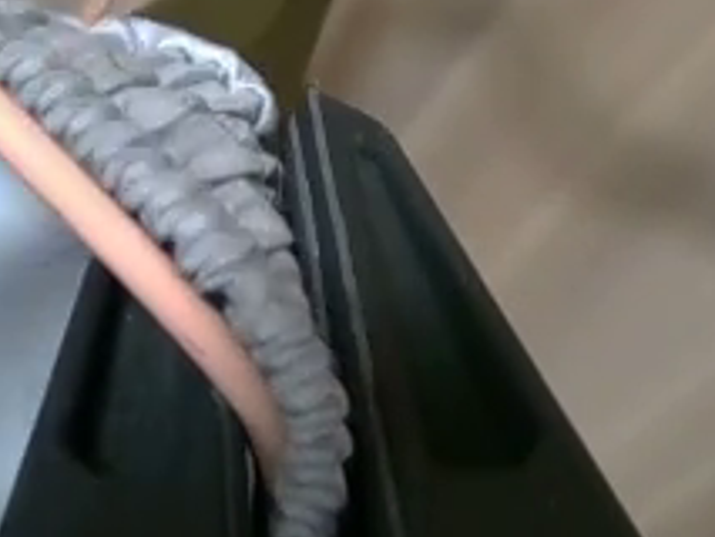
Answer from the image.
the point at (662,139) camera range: 602 millimetres
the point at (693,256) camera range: 645 millimetres
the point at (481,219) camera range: 673 millimetres
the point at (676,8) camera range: 551 millimetres
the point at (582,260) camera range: 668 millimetres
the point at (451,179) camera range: 661 millimetres
